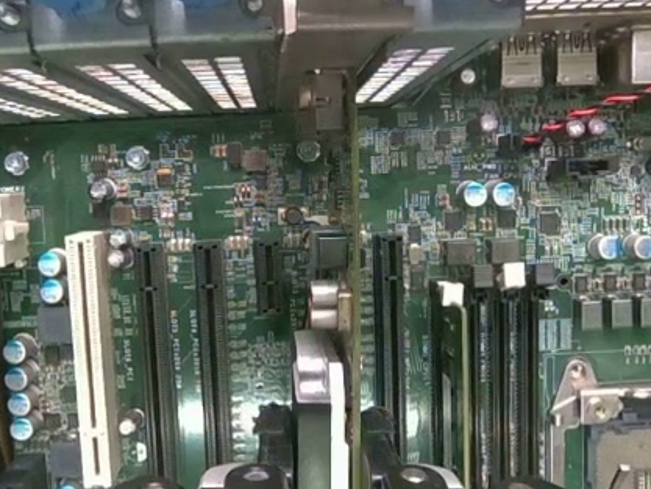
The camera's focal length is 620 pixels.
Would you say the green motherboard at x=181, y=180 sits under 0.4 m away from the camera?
Yes
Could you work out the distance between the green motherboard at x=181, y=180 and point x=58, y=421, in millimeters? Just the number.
96
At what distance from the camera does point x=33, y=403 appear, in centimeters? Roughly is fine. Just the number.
21
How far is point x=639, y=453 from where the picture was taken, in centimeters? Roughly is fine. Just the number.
23
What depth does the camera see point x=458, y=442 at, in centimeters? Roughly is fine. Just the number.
22
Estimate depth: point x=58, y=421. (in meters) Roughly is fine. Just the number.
0.21
